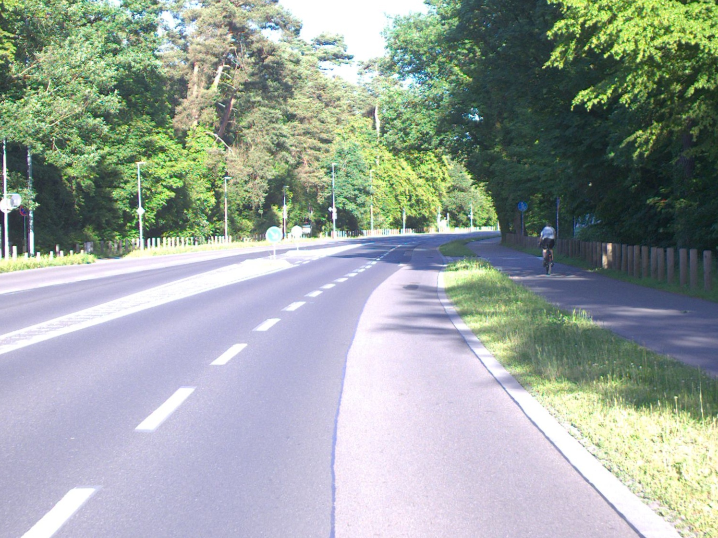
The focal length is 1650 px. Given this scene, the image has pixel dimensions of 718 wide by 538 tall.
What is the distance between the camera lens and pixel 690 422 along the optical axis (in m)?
12.3

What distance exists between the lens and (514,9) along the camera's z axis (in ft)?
180

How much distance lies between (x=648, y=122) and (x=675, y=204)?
11691mm

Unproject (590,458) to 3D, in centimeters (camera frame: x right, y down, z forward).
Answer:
(154, 124, 1093)

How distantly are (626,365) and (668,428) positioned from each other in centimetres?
434

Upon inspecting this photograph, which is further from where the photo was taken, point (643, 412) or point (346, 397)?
point (346, 397)

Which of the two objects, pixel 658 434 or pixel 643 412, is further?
pixel 643 412

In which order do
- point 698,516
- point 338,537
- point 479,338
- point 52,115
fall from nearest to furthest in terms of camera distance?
1. point 338,537
2. point 698,516
3. point 479,338
4. point 52,115

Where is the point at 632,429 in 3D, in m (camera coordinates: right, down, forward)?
(2.02, 1.18, 12.19)

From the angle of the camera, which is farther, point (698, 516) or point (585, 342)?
point (585, 342)

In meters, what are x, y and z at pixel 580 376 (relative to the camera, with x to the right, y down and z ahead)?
(2.18, 1.05, 16.25)

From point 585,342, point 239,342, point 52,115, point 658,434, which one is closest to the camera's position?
point 658,434

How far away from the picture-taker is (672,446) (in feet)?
37.1

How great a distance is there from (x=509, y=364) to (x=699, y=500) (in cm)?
898

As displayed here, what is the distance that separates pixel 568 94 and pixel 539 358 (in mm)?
38065

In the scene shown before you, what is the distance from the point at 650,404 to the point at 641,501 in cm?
422

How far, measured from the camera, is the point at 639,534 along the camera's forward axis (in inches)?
324

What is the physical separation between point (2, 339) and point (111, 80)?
5238cm

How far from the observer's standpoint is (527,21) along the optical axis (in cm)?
6008

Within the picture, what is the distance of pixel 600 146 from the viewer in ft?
180

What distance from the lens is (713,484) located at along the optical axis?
9.50m

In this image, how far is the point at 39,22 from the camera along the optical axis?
74364 mm

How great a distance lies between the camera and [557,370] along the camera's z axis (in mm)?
16903
